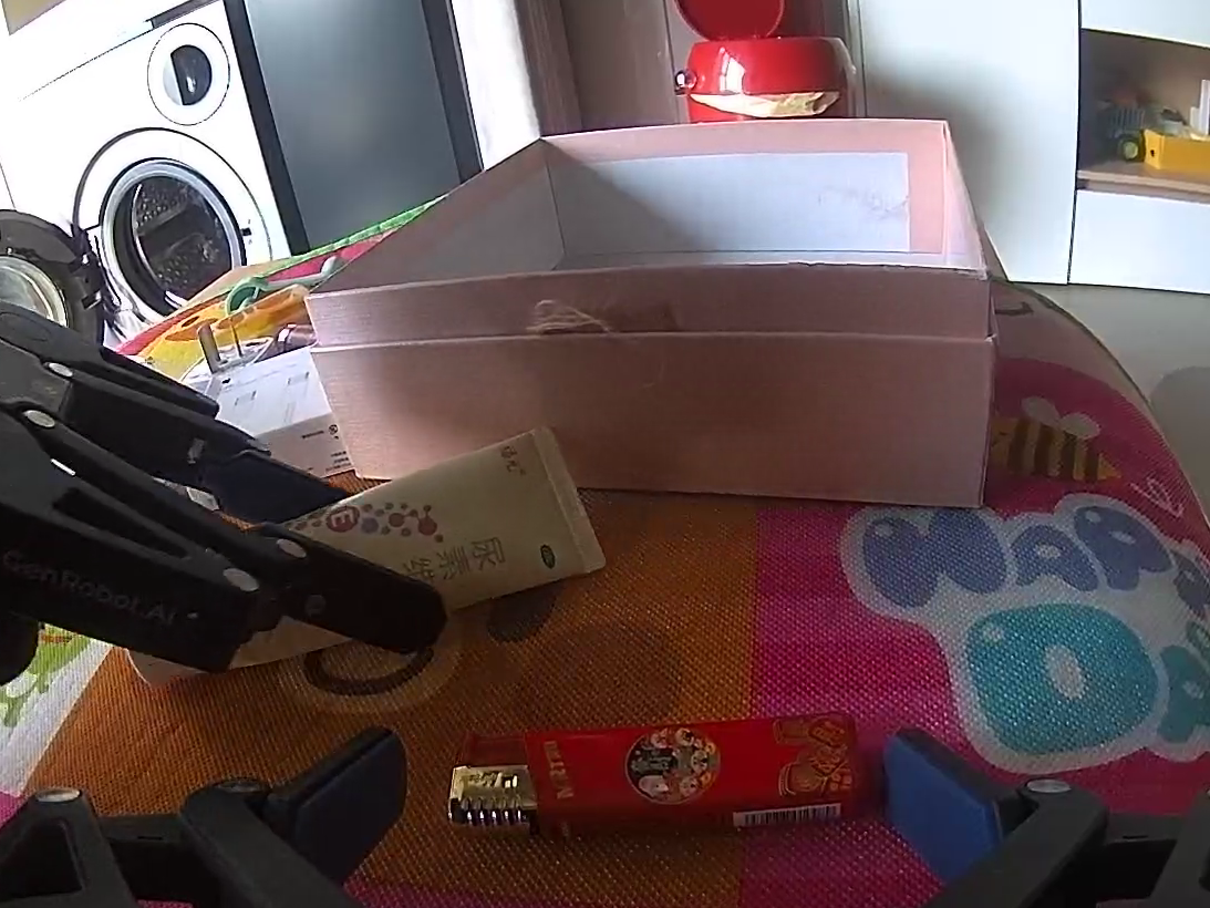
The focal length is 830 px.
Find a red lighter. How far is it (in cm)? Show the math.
Position in the image: (793, 767)
Edge pixels: (657, 726), (663, 823)
Apparent size = √((663 − 657)² + (823 − 726)²) = 97 px
Real size ≈ 1.9 cm
Distance from the camera = focal length × real size ÷ apparent size = 830 × 1.9 ÷ 97 = 16.3 cm
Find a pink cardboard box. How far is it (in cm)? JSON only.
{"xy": [743, 308], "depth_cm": 20.2}
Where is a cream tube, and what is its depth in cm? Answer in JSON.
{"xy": [492, 523], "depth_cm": 20.3}
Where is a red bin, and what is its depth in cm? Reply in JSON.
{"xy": [743, 73], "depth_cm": 106.5}
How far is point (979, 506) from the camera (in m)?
0.218
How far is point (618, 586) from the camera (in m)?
0.220
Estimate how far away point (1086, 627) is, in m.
0.178
